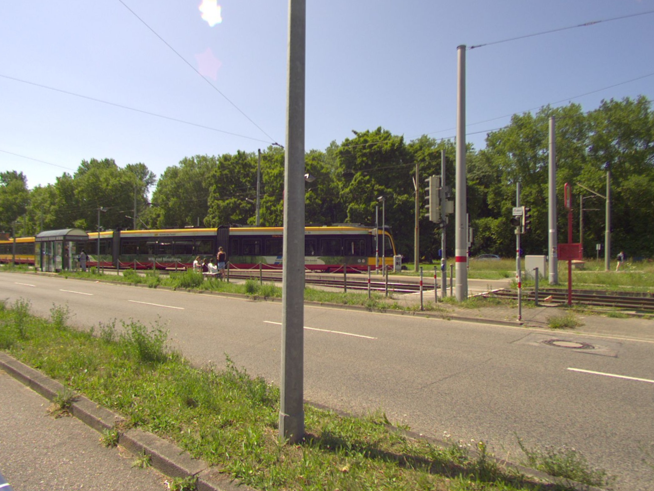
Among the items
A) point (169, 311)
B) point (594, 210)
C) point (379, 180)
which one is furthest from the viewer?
point (594, 210)

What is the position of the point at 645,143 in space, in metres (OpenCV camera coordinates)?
(45.75, -14.28, 63.48)

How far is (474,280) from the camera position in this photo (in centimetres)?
2339

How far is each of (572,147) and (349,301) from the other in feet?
201

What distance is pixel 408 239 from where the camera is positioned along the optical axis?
1861 inches

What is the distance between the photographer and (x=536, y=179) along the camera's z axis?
64.3m

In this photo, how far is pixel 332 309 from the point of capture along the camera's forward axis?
12.4 metres

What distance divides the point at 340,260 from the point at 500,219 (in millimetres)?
42937

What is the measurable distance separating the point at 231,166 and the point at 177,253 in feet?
81.4

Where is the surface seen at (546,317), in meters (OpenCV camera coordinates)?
(5.05, 1.63, 10.01)

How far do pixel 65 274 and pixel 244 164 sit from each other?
112ft

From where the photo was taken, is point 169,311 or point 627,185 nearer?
point 169,311

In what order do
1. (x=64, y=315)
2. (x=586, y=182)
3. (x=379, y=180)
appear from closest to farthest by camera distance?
(x=64, y=315)
(x=379, y=180)
(x=586, y=182)

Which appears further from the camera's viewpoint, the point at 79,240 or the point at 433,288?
the point at 79,240

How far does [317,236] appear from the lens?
2986 centimetres

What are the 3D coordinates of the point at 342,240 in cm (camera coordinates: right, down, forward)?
(107, -32, 2958)

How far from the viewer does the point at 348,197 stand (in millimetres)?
49791

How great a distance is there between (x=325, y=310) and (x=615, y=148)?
6587 cm

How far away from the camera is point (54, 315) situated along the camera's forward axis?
9611 millimetres

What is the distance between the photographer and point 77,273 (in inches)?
962

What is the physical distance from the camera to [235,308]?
480 inches

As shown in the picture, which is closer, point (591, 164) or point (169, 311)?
point (169, 311)

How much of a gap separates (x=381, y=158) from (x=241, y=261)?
2471 cm
